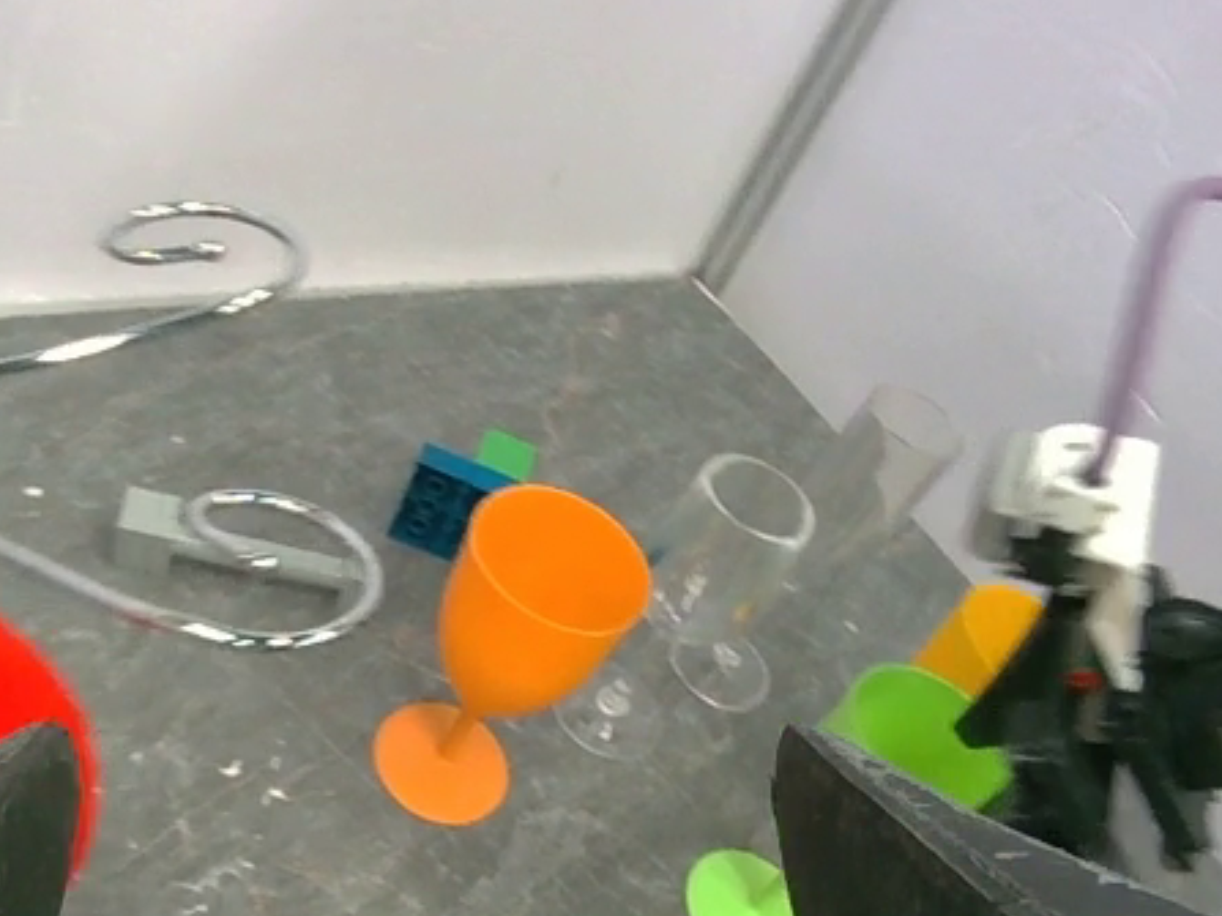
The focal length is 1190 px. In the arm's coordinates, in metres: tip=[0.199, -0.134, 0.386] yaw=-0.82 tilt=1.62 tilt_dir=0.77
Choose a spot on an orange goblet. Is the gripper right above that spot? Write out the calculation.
Orange goblet: at (537, 649)
Spot straight below the gripper: below the picture
Offset right in the picture ≈ 0.116 m
Offset up in the picture ≈ 0.235 m
Picture right, in the arm's axes = (cos(yaw), sin(yaw)) = (cos(-0.82), sin(-0.82)) = (0.682, -0.731)
Picture up, in the arm's axes = (-sin(yaw), cos(yaw)) = (0.731, 0.682)
Move = offset right × picture right + offset up × picture up = 0.116 × (0.682, -0.731) + 0.235 × (0.731, 0.682) = (0.251, 0.075) m
Target = tip + move = (0.199, -0.134) + (0.251, 0.075) = (0.450, -0.059) m
Distance to move = √(0.251² + 0.075²) = 0.262 m
Lined up (within 0.02 m)? 0.262 ≥ 0.02, so no
